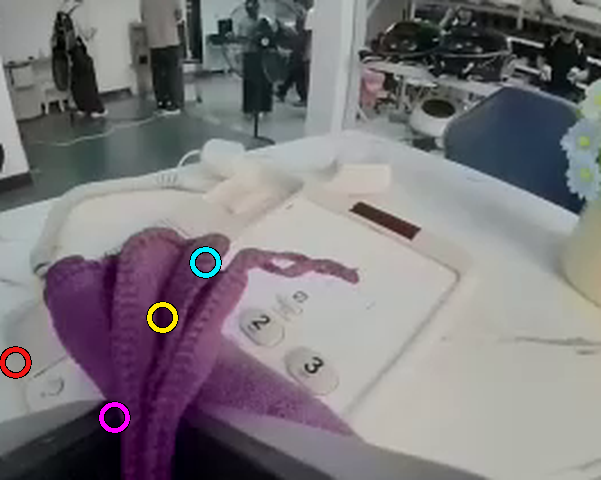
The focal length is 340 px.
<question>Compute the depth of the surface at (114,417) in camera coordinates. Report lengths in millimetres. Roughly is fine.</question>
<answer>It's 77 millimeters away.</answer>
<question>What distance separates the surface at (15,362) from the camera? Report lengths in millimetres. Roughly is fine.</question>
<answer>About 127 millimeters.</answer>
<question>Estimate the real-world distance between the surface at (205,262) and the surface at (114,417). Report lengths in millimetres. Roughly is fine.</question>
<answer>About 52 millimeters, straight-line.</answer>
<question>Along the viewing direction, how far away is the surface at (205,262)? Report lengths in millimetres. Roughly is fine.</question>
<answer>Estimated at 101 millimeters.</answer>
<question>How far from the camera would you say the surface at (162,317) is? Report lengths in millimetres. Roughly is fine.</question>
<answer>About 93 millimeters from the camera.</answer>
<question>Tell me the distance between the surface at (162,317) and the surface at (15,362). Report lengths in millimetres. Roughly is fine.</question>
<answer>I'd say 113 millimeters.</answer>
